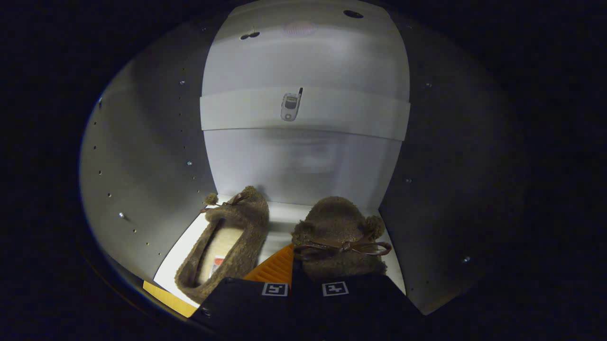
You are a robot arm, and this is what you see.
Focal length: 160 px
Find the real distance, not the image one, between point [323, 86] and point [257, 284].
A: 242 mm
B: 151 mm
=> A
Which would the camera see as farther away: point [237, 161] or point [257, 284]?
A: point [257, 284]
B: point [237, 161]
=> B
What distance is point [323, 86] from the camera at?
A: 176 mm
B: 123 mm
=> A
Which sits closer to the camera, point [301, 144] or point [208, 182], in this frame?
A: point [208, 182]
B: point [301, 144]
=> B
what is distance of point [240, 108] to the camera
A: 199 mm
B: 688 mm
C: 370 mm
=> A
